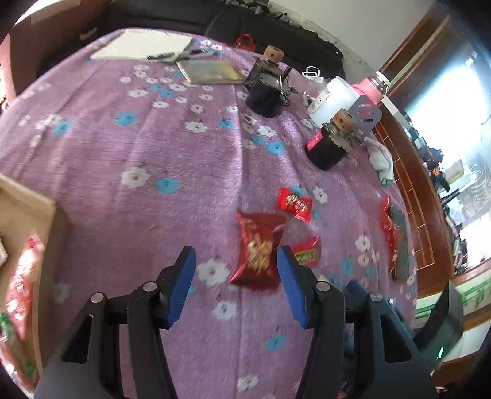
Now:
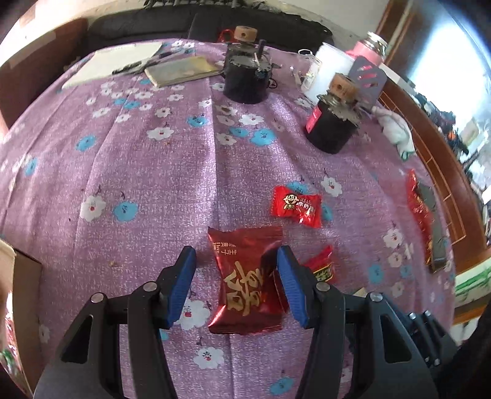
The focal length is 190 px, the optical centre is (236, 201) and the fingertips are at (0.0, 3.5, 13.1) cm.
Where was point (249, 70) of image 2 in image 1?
[274, 91]
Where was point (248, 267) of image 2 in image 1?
[264, 238]
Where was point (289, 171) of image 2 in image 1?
[291, 178]
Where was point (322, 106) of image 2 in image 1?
[324, 132]
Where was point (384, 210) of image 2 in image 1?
[358, 221]
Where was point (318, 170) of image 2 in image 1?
[312, 181]
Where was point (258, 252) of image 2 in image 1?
[270, 229]
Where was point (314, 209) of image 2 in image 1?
[307, 208]
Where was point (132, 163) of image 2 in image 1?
[174, 147]
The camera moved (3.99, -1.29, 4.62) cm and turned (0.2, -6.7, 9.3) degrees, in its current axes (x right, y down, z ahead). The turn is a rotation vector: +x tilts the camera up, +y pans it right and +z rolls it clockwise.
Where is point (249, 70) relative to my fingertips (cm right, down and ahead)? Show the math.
Same point in image 1: (274, 91)
Lens distortion: significant, but it mostly cancels in the depth
Without the rotation = (274, 91) rotated by (-0.2, 6.7, -9.3) degrees = (279, 83)
Disparity in x = 279 − 249 = 30 px
Pixels from centre = 279 − 236 = 43 px
Depth = (focal length × move right − pixels from centre × move ahead) ÷ disparity = (190 × 3.99 − 43 × 4.62) ÷ 30 = (758.1 − 198.66) ÷ 30 = 559.44 ÷ 30 = 18.6 cm
Right of the camera ≈ 1.6 cm
Down from the camera ≈ -15.6 cm
From the fingertips = (right, down, depth) − fingertips = (1.6, -15.6, 18.6) − (0.0, 3.5, 13.1) = (1.6, -19.1, 5.5) cm
Between the fingers? no
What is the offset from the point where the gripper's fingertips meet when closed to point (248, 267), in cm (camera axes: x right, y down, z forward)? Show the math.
Same point in image 1: (264, 238)
Lens distortion: small
Without the rotation = (264, 238) rotated by (-0.2, 6.7, -9.3) degrees = (293, 233)
Disparity in x = 293 − 248 = 45 px
Pixels from centre = 293 − 236 = 57 px
Depth = (focal length × move right − pixels from centre × move ahead) ÷ disparity = (190 × 3.99 − 57 × 4.62) ÷ 45 = (758.1 − 263.34) ÷ 45 = 494.76 ÷ 45 = 11.0 cm
Right of the camera ≈ 0.8 cm
Down from the camera ≈ 4.0 cm
From the fingertips = (right, down, depth) − fingertips = (0.8, 4.0, 11.0) − (0.0, 3.5, 13.1) = (0.8, 0.5, -2.1) cm
Between the fingers? yes
